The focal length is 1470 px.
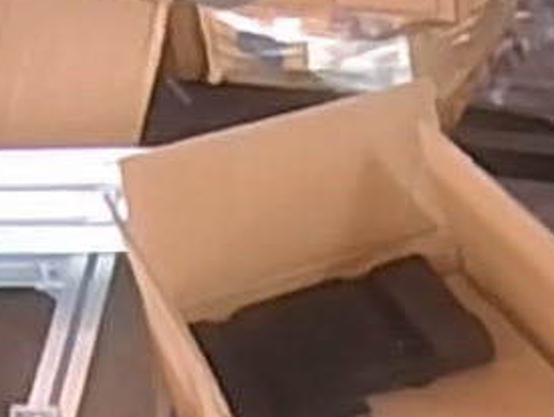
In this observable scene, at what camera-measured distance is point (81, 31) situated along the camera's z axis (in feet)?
5.061

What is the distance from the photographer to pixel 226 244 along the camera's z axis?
1286 millimetres

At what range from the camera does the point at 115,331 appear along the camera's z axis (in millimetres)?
1312

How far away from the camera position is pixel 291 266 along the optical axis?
1.303 meters

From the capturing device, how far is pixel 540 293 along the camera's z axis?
1159mm

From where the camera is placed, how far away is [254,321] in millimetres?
1273

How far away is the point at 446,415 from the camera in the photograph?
1.175 meters

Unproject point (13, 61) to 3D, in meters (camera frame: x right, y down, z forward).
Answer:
(-0.278, -0.155, 1.534)

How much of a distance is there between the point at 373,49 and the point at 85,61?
312mm

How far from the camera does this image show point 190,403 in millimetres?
1155

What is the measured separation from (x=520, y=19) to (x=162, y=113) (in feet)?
1.425

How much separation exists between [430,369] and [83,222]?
0.334 meters

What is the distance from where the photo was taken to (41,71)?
1539mm

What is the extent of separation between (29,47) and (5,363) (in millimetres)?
344

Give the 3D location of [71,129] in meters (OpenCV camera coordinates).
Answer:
(-0.219, -0.084, 1.552)

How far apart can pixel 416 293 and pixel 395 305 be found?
24mm

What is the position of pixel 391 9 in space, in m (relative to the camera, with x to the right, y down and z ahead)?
(0.110, -0.192, 1.421)

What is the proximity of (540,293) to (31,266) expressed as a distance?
46.2 cm
